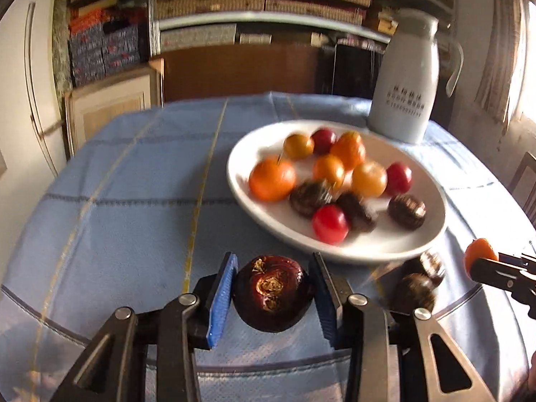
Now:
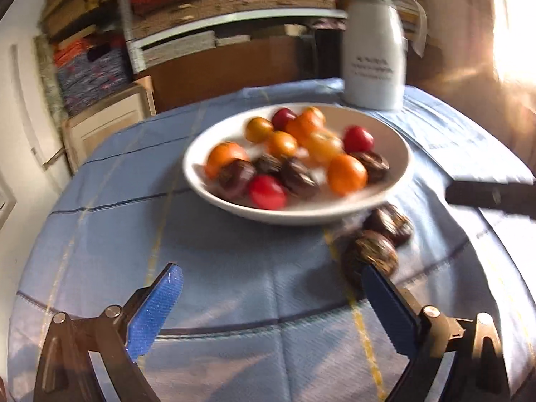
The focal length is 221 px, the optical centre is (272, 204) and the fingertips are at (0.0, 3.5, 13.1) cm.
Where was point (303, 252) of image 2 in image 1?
[352, 288]
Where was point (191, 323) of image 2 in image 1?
[244, 360]
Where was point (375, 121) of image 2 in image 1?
[405, 157]
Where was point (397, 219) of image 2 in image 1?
[434, 263]
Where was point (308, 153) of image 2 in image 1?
[352, 182]
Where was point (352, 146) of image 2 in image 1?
[394, 184]
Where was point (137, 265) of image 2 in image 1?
[161, 287]
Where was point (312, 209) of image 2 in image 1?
[363, 246]
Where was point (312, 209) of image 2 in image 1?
[364, 246]
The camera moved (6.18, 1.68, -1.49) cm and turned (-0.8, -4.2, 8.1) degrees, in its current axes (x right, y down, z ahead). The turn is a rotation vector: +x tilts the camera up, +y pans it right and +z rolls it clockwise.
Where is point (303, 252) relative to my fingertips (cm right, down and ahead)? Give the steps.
Match in image 1: (352, 288)
Lens distortion: too large to triangulate
Depth by eye ≈ 17.1 cm
Right of the camera = (x − centre x) × depth ÷ focal length = (303 − 272) × 17.1 ÷ 221 = 2.4 cm
Down from the camera = (y − centre y) × depth ÷ focal length = (252 − 204) × 17.1 ÷ 221 = 3.7 cm
From the fingertips = (right, down, depth) − fingertips = (2.4, 3.7, 17.1) − (0.0, 3.5, 13.1) = (2.4, 0.2, 4.0) cm
Between the fingers? no
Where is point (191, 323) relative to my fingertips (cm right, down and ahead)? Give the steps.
Match in image 1: (244, 360)
Lens distortion: too large to triangulate
Depth by eye ≈ 13.4 cm
Right of the camera ≈ -5.8 cm
Down from the camera ≈ 8.5 cm
From the fingertips = (right, down, depth) − fingertips = (-5.8, 8.5, 13.4) − (0.0, 3.5, 13.1) = (-5.8, 5.0, 0.3) cm
Between the fingers? no
